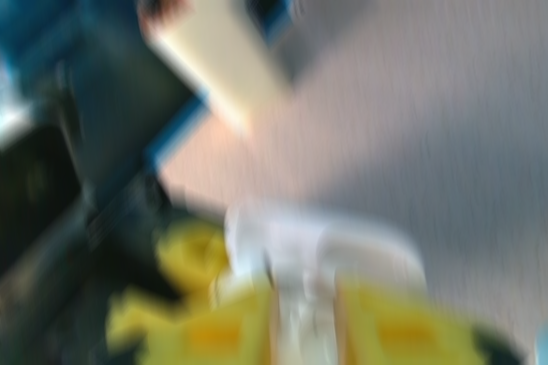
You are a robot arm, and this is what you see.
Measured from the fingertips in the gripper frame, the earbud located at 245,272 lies 16 mm to the left, 1 mm up and 8 mm forward.
